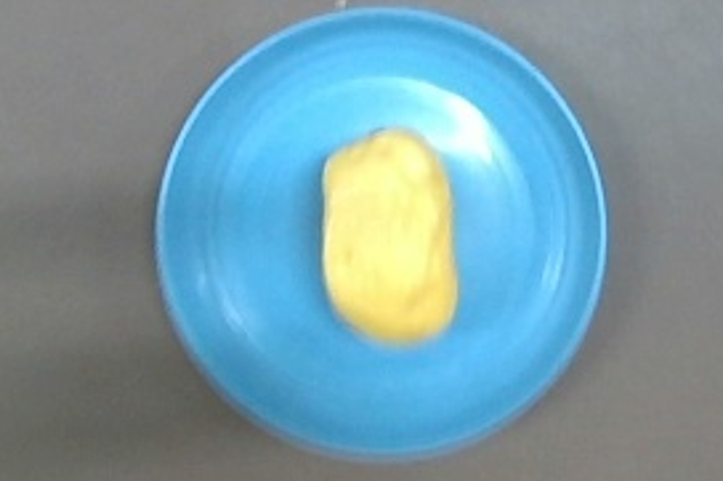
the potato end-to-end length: 9.3 centimetres
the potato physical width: 5.5 centimetres
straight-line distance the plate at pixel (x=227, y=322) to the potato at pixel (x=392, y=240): 9.0 centimetres
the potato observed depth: 43.2 centimetres
